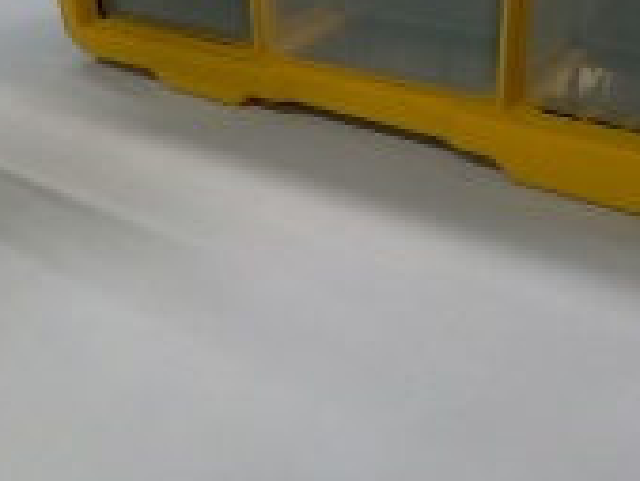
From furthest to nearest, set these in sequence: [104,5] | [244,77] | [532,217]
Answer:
1. [104,5]
2. [244,77]
3. [532,217]

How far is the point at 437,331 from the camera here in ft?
0.82

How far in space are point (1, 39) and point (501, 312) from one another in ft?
1.28

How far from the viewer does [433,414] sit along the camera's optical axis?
0.725 ft

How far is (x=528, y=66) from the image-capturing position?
0.31 m

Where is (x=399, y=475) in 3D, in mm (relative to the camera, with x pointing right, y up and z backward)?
(19, -58, -205)

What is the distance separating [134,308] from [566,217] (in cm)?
15.2

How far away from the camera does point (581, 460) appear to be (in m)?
0.20

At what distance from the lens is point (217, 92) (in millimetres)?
396

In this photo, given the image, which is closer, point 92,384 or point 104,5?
point 92,384

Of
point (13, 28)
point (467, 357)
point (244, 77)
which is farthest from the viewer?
point (13, 28)

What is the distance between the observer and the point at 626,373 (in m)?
0.23

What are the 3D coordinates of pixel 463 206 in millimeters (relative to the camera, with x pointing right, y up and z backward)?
(52, 12, -306)

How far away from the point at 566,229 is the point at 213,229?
12.5cm

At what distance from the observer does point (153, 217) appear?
317 mm

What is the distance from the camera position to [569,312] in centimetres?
25.2

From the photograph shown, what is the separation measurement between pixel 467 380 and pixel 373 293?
48 millimetres

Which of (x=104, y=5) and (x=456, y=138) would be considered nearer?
(x=456, y=138)

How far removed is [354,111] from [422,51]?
41mm

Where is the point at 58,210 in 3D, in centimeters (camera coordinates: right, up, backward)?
(-10.6, 1.2, -32.7)

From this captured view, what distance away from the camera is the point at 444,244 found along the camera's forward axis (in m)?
0.29

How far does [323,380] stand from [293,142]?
0.492 feet
